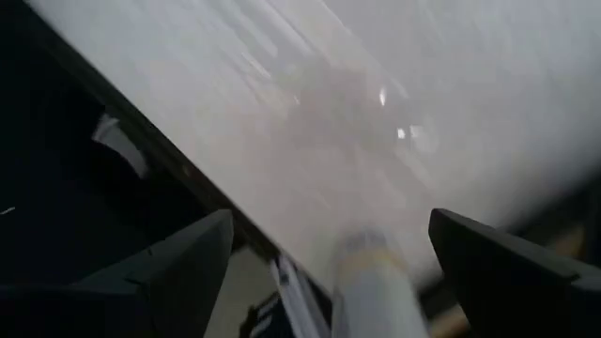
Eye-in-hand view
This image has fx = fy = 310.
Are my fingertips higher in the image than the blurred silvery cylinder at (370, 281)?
yes

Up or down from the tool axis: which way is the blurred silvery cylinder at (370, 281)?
down

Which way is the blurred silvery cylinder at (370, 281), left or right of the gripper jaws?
right

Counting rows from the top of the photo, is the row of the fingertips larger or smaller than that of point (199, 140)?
larger

